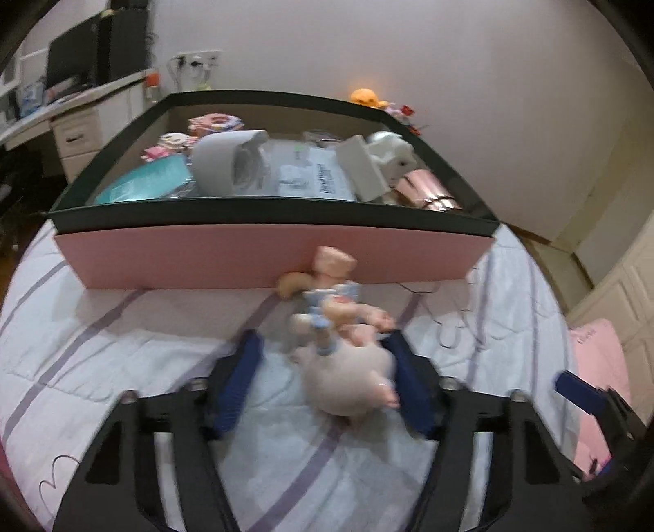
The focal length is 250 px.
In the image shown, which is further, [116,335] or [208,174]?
[208,174]

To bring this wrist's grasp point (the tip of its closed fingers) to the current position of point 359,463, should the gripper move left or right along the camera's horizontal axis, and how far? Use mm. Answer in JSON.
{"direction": "right", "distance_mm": 18}

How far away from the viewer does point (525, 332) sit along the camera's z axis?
0.519ft

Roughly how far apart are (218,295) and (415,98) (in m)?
1.482

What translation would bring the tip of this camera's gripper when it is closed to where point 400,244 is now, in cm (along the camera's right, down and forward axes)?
(4.4, -4.9, 0.3)

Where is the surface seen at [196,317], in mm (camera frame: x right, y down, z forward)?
(-65, 25, 118)

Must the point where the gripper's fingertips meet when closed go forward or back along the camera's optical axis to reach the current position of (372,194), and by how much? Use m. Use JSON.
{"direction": "forward", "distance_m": 0.053}

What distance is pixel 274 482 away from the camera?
0.076 m

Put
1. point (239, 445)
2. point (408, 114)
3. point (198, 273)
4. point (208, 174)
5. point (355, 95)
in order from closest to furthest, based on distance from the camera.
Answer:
1. point (239, 445)
2. point (198, 273)
3. point (208, 174)
4. point (355, 95)
5. point (408, 114)

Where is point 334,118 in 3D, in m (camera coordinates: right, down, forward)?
(0.017, -0.190, 0.278)

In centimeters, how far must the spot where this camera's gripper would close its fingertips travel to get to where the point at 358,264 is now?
4.4

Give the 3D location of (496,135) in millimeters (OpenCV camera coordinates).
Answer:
(1197, -912, 1219)

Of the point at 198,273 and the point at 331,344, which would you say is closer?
the point at 331,344

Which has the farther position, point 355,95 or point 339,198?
point 355,95

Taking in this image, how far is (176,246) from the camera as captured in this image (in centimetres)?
10.3

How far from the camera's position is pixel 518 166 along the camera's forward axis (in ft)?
4.536

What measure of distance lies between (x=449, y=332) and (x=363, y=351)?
0.289ft

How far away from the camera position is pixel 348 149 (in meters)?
0.172

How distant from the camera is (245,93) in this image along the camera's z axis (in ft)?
0.767

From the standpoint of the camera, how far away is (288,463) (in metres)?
0.083

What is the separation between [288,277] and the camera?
5.18 inches

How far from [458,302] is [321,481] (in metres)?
0.148

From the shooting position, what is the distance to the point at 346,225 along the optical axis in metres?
0.115

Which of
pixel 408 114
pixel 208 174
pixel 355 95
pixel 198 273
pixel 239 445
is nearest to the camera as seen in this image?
pixel 239 445

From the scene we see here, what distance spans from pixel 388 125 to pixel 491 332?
264 millimetres

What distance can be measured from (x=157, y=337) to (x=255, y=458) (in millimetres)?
75

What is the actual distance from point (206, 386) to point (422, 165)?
251 millimetres
